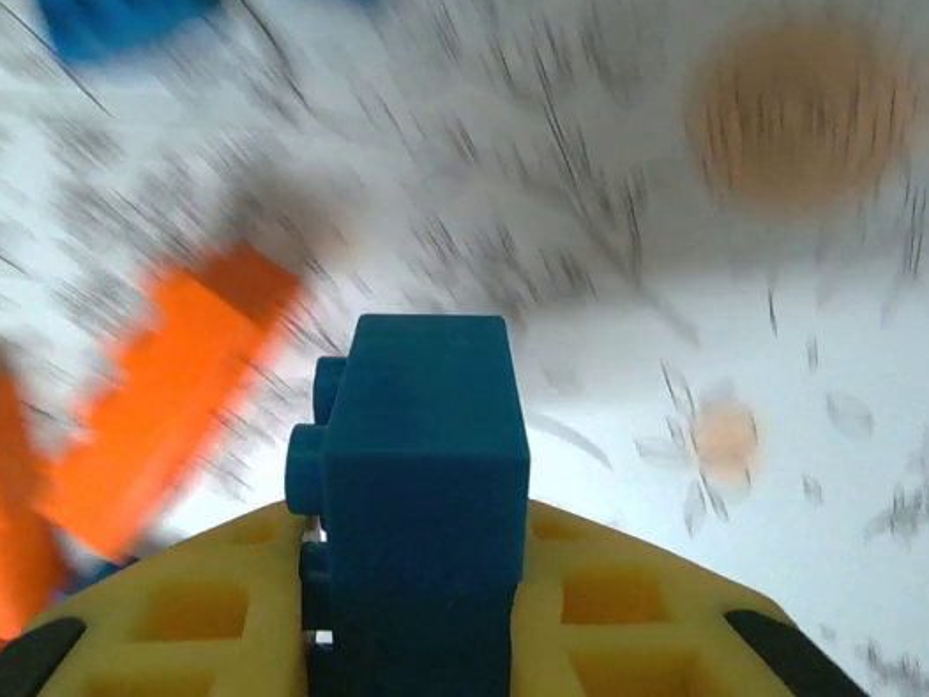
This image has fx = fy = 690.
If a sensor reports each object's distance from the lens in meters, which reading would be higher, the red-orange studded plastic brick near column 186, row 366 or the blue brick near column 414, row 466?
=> the red-orange studded plastic brick
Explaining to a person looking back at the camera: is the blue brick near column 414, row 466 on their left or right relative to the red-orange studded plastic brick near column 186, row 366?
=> left
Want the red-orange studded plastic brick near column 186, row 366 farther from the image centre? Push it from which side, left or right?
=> right
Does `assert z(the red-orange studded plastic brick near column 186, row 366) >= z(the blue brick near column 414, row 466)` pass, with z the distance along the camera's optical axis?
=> yes
